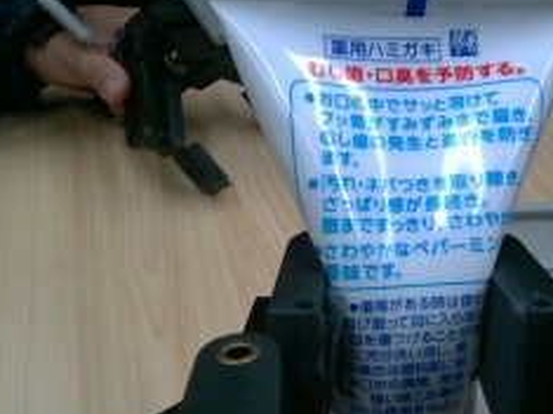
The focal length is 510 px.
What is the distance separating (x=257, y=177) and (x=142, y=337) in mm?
156

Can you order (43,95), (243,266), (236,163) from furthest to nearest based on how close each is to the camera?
(43,95) → (236,163) → (243,266)

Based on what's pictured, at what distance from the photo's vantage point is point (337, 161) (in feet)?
0.261

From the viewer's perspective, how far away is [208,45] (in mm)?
370

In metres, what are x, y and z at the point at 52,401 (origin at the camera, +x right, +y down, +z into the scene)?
(-0.112, 0.099, 0.276)

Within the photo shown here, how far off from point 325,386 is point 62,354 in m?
0.257

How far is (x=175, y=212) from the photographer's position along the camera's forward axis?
0.376m

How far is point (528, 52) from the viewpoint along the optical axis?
0.075 metres

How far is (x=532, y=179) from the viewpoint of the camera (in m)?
0.425

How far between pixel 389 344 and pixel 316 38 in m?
0.050

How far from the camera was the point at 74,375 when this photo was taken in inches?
11.27

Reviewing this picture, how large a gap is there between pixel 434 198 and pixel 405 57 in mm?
22

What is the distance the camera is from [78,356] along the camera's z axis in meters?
0.294

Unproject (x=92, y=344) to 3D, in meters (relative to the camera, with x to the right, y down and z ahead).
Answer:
(-0.100, 0.077, 0.300)

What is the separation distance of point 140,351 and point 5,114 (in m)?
0.256

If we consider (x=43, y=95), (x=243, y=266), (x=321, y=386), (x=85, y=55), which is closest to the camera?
(x=321, y=386)

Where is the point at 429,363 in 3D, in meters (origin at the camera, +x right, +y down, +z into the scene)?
(0.026, 0.026, 0.082)

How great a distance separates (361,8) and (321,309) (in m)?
0.045

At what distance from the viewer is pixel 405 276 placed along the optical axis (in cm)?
8.0

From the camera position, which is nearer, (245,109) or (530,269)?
(530,269)

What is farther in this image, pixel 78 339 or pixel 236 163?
pixel 236 163

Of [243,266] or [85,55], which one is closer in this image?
[243,266]

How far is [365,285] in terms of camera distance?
81mm
